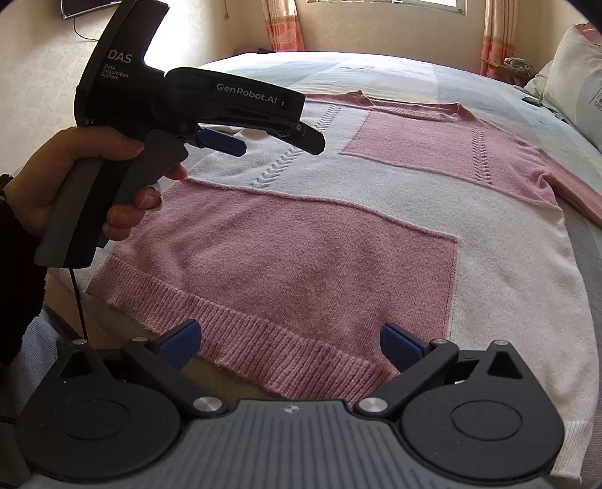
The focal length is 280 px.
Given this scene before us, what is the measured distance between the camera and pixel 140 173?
0.16 metres

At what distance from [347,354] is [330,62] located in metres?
1.09

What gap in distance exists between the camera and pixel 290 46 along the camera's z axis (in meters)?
2.03

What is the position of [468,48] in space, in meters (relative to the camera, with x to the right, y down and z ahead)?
(1.476, -1.752, 1.485)

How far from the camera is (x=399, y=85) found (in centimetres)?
57.4

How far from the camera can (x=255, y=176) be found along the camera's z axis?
0.30 metres

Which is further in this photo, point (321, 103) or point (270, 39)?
point (270, 39)

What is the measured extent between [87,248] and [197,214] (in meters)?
0.12

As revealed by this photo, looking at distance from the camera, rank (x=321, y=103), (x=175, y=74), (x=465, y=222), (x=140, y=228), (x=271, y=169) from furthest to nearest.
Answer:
1. (x=321, y=103)
2. (x=271, y=169)
3. (x=140, y=228)
4. (x=465, y=222)
5. (x=175, y=74)

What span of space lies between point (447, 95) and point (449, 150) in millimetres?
380

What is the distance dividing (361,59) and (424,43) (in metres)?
1.49

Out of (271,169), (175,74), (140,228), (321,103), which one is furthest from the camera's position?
(321,103)

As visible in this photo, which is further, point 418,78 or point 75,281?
point 418,78

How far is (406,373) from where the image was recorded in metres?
0.07

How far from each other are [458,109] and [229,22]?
2.67m

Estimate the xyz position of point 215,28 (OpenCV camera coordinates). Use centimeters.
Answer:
(-69.5, -209.7, 184.0)

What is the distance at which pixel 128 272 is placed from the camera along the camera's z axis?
0.722ft

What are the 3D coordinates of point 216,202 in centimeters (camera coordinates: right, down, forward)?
(-7.5, -5.6, 27.0)

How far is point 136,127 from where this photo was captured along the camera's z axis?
0.14 m

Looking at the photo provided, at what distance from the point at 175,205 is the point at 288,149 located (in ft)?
0.51

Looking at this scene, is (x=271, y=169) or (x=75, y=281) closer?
(x=75, y=281)

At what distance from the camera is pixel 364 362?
150mm

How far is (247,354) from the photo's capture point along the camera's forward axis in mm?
162
